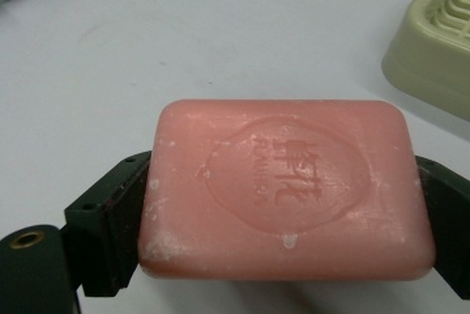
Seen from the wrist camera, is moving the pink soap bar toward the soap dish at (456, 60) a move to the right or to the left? Right
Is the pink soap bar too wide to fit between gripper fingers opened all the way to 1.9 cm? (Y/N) Y
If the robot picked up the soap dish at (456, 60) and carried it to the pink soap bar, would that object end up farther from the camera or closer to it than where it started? Closer
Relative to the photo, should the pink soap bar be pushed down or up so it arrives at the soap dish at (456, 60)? Up
